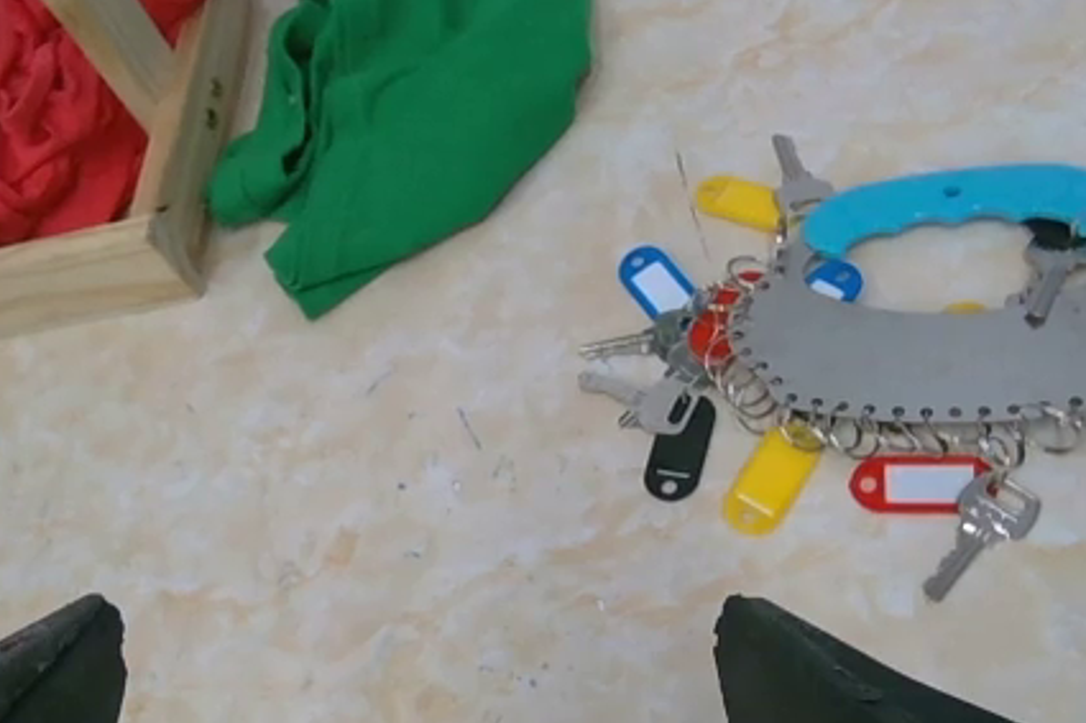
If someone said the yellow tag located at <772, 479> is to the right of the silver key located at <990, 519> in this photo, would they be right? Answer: No
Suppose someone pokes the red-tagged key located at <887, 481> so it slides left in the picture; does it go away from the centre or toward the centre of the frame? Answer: Toward the centre
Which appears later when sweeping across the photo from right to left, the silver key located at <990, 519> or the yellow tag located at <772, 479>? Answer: The yellow tag
